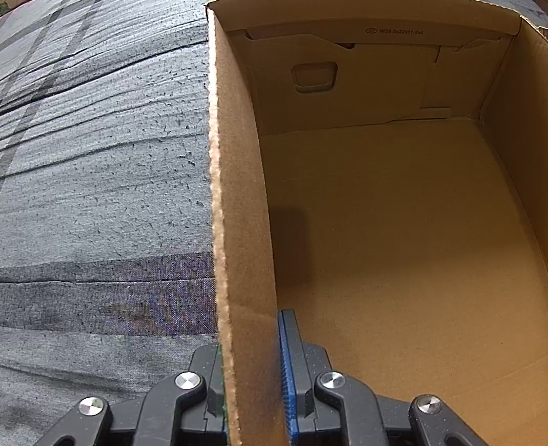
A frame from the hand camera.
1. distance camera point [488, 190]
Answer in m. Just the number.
0.201
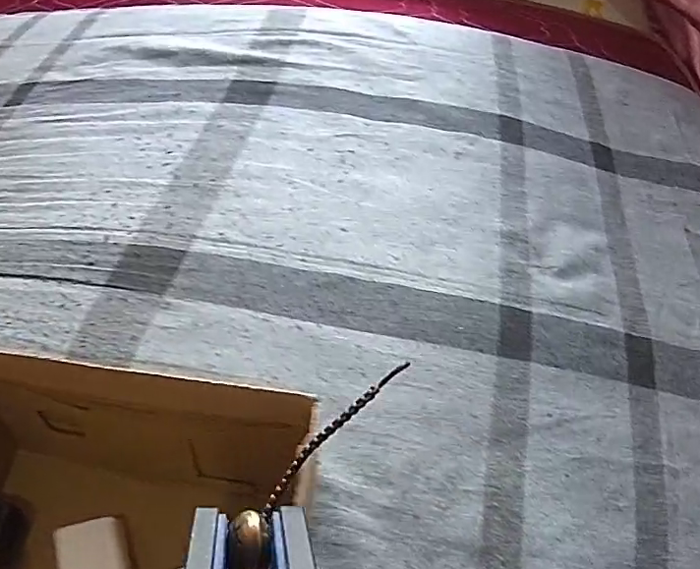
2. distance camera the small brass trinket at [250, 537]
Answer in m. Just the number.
0.111
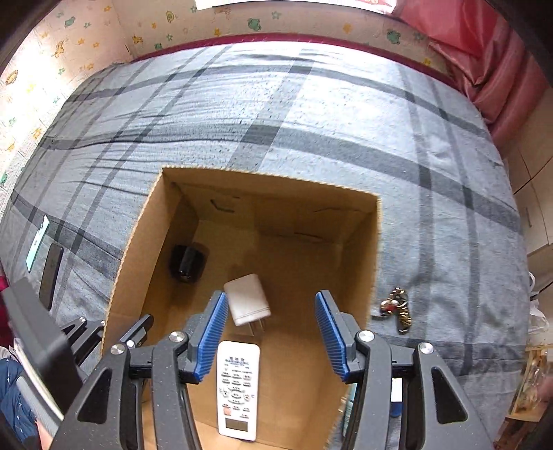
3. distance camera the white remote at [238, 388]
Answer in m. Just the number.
0.190
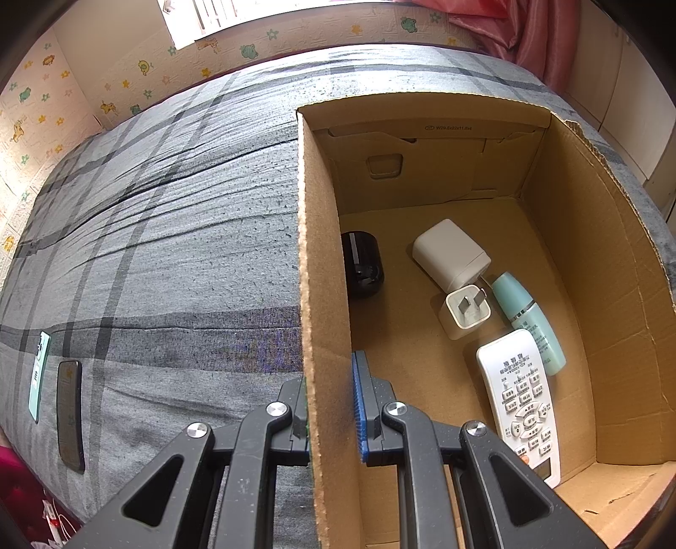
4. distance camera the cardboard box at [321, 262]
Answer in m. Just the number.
0.104
